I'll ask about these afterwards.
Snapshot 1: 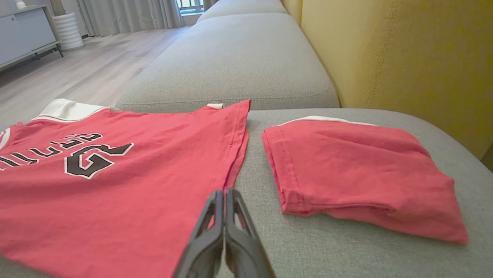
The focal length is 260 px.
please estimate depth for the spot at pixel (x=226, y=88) 60.7 cm
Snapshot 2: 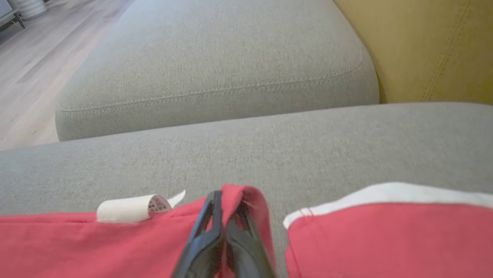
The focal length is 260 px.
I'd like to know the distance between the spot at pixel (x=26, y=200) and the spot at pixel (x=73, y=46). 189.0 cm
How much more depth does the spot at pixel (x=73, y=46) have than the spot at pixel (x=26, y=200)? 148.6 cm
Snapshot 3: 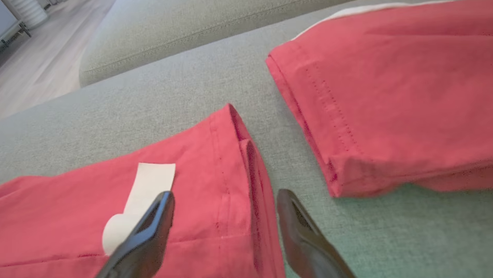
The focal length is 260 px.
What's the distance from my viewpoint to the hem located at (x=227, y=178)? 13.4 cm
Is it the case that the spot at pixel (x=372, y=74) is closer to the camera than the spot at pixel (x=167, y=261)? no
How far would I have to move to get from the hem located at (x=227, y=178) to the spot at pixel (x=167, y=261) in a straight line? 5.2 cm
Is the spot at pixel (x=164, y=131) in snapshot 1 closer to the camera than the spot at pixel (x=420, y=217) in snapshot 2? no
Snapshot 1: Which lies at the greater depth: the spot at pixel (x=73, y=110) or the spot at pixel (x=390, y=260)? the spot at pixel (x=73, y=110)
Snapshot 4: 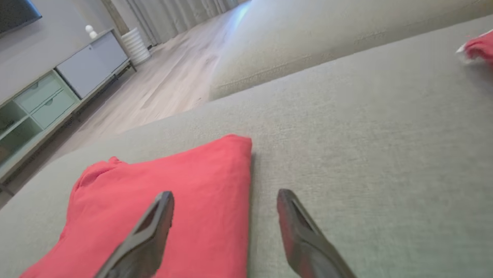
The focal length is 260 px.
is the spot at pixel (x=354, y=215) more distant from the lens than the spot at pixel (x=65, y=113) no
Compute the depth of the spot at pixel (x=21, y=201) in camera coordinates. 42.7 cm
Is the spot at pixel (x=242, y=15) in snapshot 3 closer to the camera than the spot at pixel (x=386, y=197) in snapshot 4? no
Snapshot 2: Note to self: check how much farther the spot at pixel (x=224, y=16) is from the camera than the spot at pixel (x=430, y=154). 30.8 cm
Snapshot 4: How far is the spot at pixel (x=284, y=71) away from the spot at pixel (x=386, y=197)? 41.3 cm
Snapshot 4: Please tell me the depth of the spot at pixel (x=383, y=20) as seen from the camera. 49.2 cm
